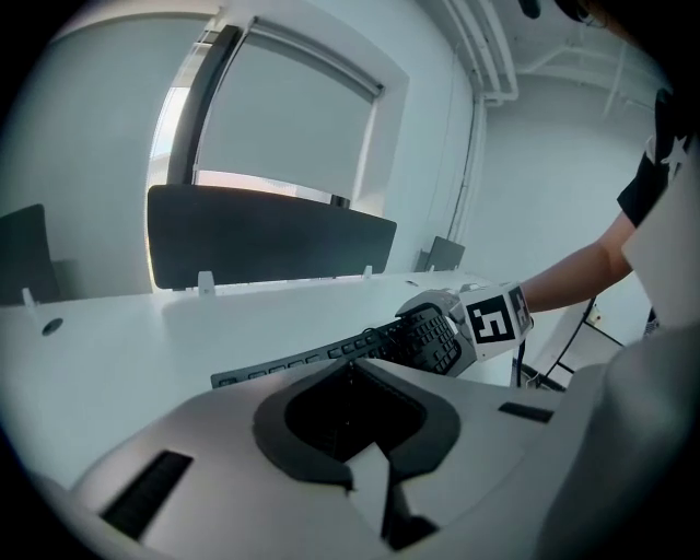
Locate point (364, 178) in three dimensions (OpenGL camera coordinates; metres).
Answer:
(0.073, 0.503, -0.745)

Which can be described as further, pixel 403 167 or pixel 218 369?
pixel 403 167

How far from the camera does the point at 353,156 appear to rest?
0.706 metres

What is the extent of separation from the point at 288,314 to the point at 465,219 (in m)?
1.696

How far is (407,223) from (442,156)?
583mm

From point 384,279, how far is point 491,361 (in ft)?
1.641

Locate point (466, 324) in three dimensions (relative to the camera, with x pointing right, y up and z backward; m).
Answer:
(0.164, -0.063, -0.201)

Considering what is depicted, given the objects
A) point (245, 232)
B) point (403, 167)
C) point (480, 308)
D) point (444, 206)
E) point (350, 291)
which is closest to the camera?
point (480, 308)

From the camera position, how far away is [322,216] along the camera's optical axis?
444 millimetres

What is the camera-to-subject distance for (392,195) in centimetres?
69.2

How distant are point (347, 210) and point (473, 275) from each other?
5.237 feet

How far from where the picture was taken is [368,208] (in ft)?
2.468

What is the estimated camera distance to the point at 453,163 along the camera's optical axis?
992 millimetres

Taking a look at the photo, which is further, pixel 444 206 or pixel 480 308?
pixel 444 206

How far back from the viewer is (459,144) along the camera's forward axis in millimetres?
970

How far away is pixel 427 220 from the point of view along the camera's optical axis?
99.8 centimetres

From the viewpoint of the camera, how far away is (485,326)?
0.550ft
